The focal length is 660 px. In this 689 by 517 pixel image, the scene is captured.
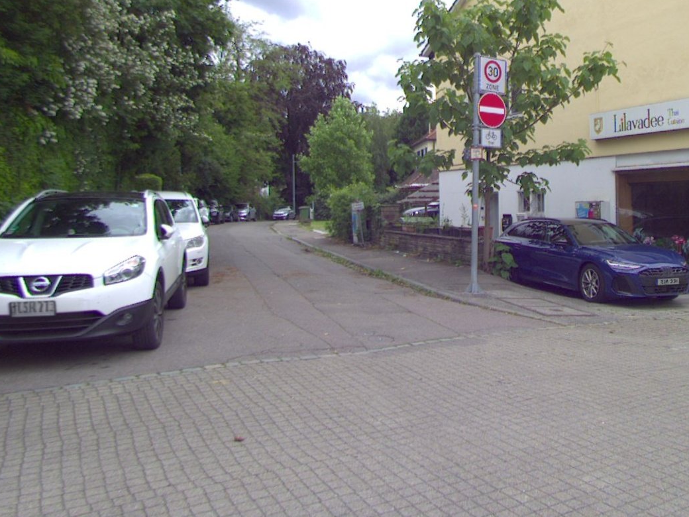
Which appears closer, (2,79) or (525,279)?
(2,79)

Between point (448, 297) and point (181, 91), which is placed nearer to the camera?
point (448, 297)

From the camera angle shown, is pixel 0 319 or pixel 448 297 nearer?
pixel 0 319

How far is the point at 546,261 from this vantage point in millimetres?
12557

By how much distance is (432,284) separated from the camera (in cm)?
1178

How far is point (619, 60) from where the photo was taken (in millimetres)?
11574

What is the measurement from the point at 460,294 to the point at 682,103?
6529 millimetres

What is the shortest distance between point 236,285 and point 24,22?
5.04 meters

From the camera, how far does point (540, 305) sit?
989cm

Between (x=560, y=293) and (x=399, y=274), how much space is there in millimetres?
3299

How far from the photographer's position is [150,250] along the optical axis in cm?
696

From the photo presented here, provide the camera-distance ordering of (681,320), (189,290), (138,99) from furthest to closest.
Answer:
(138,99), (189,290), (681,320)

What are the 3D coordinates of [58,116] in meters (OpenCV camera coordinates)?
(-4.76, -2.33, 11.64)

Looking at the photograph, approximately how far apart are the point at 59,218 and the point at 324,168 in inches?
1471

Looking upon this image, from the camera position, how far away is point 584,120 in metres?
15.5

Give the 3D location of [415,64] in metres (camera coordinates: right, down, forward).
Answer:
(1.39, -3.62, 12.46)

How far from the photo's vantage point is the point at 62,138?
1188 cm

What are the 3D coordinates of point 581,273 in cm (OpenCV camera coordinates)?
(430, 28, 1157)

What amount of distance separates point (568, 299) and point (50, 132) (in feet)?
29.0

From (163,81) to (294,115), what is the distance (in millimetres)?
64669

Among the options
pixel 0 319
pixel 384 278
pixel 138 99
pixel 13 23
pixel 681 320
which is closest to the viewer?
pixel 0 319

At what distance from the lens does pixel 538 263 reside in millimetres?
12872

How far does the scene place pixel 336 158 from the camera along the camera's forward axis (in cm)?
4616
